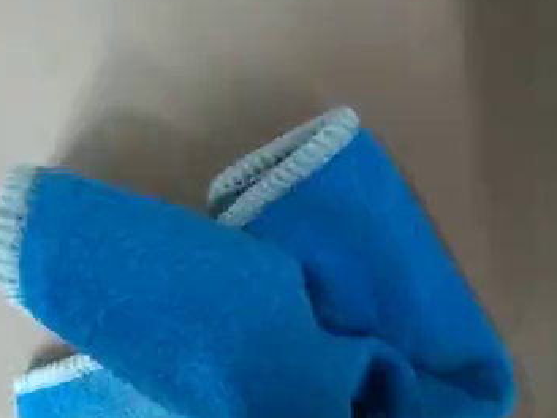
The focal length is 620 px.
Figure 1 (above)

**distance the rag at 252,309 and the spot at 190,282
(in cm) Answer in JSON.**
{"value_cm": 1.5}

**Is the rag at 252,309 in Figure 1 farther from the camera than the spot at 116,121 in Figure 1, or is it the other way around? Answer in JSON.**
{"value": "spot at 116,121 in Figure 1"}

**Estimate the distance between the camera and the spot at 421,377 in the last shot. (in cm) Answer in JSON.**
{"value_cm": 14.8}

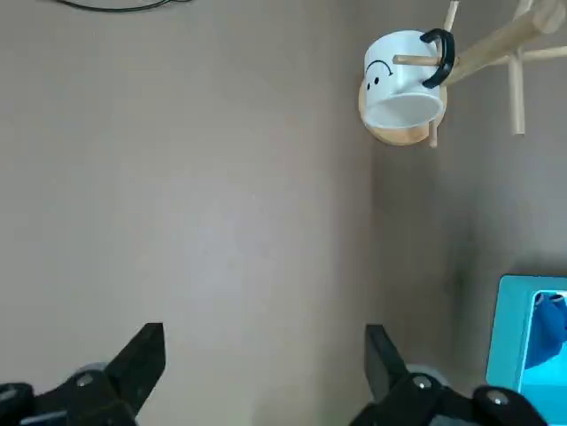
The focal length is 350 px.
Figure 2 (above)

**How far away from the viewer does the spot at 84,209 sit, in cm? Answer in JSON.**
{"value_cm": 62.2}

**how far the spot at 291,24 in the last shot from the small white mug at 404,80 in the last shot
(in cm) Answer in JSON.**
{"value_cm": 27.9}

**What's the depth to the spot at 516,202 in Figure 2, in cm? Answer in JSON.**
{"value_cm": 62.2}

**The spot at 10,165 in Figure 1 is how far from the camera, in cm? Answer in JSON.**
{"value_cm": 16.9}

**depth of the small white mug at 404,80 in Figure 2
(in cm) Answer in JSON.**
{"value_cm": 39.3}

